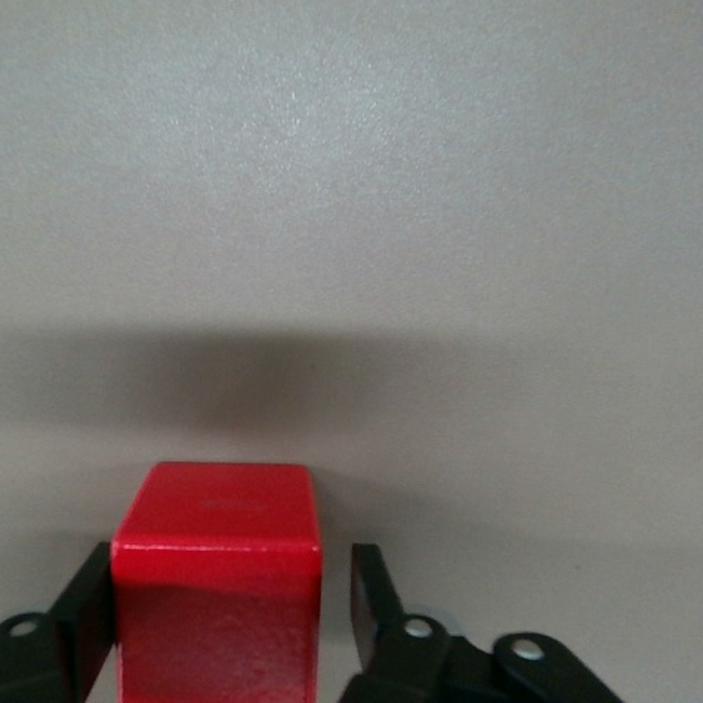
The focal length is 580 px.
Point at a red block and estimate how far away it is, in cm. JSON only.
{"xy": [215, 548], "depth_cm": 13.0}
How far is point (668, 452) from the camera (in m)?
0.177
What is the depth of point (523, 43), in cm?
15.3
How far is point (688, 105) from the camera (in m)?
0.156
